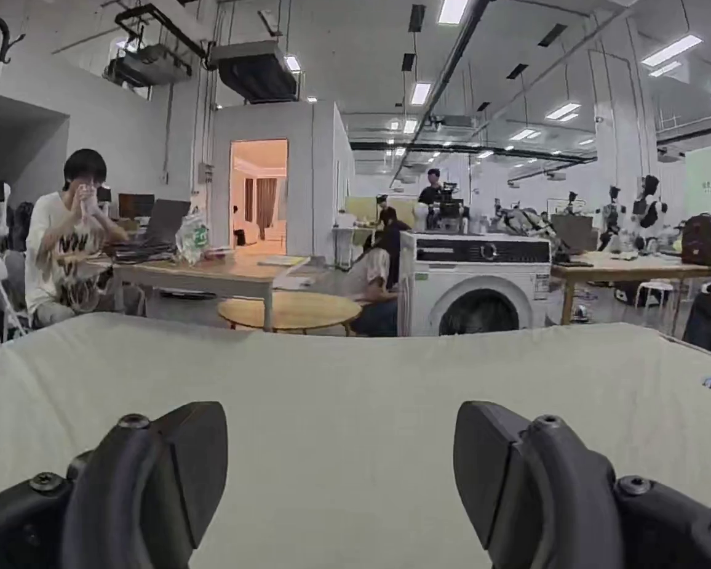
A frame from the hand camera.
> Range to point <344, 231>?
About 6301 mm
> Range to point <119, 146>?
About 4297 mm
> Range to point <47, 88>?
About 2727 mm
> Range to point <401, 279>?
About 1596 mm
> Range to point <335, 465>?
About 449 mm
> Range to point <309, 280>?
About 4881 mm
